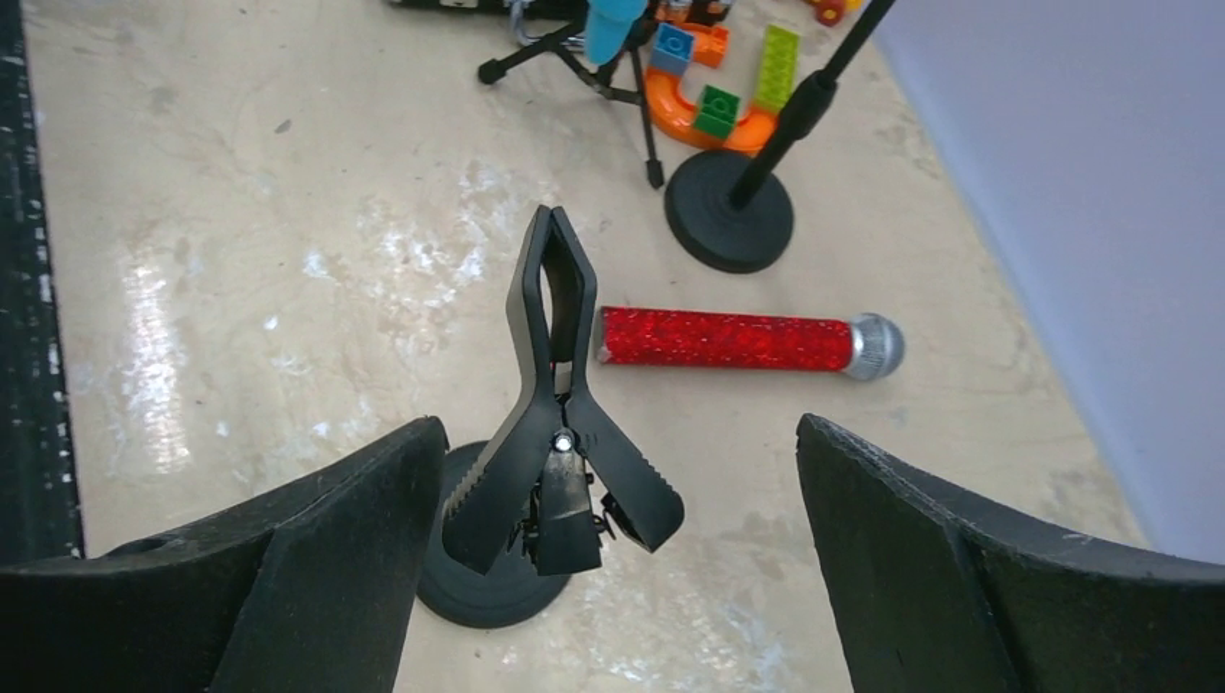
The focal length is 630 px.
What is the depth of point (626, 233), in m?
0.48
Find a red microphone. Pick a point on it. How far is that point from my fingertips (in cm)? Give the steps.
Where the fingertips would meet: pixel (616, 466), depth ≈ 14.8 cm
Red microphone: pixel (652, 338), depth ≈ 41.8 cm
Forward = object depth - fingertip depth = 41.8 - 14.8 = 27.0 cm
Right of the fingertips ≈ 2.0 cm
Down from the fingertips ≈ -3.7 cm
Total distance = sqrt(forward^2 + right^2 + down^2) = sqrt(27.0^2 + 2.0^2 + (-3.7)^2) = 27.3 cm
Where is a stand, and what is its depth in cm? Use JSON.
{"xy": [728, 210], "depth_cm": 49.5}
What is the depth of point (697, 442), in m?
0.44
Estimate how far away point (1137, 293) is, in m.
0.51
